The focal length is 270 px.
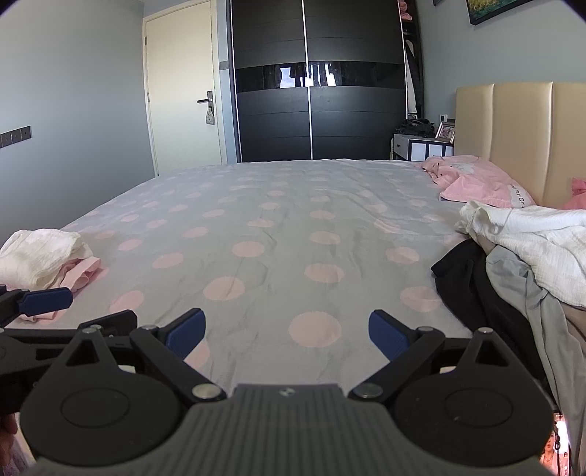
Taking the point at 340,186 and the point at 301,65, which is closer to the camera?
the point at 340,186

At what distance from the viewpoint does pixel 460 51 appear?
1.236 m

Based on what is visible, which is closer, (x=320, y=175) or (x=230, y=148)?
(x=320, y=175)

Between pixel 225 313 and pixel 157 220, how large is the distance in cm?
54.3

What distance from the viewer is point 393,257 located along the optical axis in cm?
53.0

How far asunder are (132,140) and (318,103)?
1.806m

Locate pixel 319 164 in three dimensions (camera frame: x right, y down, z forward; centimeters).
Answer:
(15.9, -45.7, 147.0)

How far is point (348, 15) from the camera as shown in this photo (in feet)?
5.842

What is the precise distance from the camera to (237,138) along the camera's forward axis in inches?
96.76

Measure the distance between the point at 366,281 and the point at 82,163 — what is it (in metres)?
2.235

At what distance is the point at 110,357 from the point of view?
0.205ft

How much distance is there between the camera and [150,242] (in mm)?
652

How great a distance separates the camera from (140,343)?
74 mm

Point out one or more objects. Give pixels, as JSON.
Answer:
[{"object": "white garment", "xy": [542, 242]}]

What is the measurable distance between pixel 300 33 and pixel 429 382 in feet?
8.915

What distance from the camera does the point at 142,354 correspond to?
0.232 feet

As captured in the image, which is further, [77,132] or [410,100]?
[410,100]

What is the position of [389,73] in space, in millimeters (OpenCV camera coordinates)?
(893, -1581, 2012)
